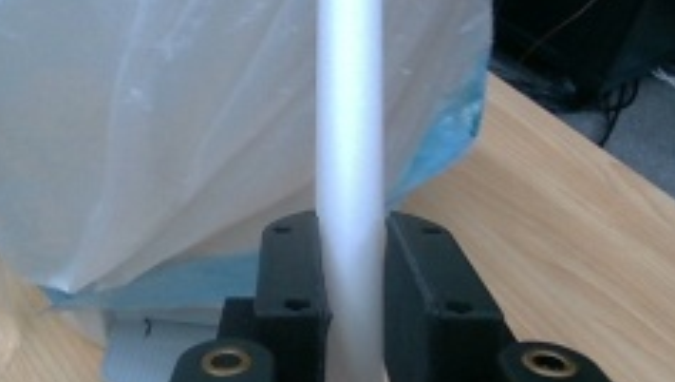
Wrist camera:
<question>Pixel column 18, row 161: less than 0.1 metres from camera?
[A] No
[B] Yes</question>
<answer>[A] No</answer>
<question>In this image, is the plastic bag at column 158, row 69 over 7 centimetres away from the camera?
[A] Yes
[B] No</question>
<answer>[A] Yes</answer>
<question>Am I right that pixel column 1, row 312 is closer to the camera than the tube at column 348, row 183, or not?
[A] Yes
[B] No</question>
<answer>[B] No</answer>
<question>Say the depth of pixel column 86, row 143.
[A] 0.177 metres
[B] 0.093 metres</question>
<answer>[A] 0.177 metres</answer>
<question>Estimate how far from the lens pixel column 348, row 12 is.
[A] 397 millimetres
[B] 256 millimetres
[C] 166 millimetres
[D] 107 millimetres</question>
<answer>[D] 107 millimetres</answer>
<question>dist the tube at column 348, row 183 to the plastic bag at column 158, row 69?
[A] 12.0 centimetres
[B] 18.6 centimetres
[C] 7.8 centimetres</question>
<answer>[C] 7.8 centimetres</answer>
